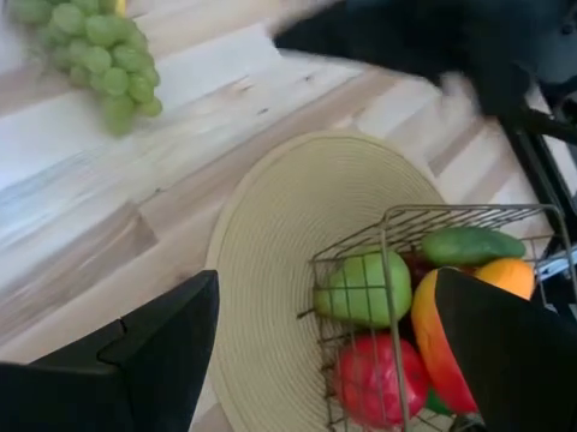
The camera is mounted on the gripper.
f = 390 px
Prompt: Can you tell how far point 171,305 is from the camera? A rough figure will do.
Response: about 8 centimeters

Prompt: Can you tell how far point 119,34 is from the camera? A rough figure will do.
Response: about 28 centimeters

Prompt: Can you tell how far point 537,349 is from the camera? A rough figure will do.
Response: about 7 centimeters

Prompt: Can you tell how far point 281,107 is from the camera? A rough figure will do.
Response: about 40 centimeters

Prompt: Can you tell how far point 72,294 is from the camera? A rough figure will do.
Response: about 27 centimeters

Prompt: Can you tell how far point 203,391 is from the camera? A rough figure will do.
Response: about 31 centimeters

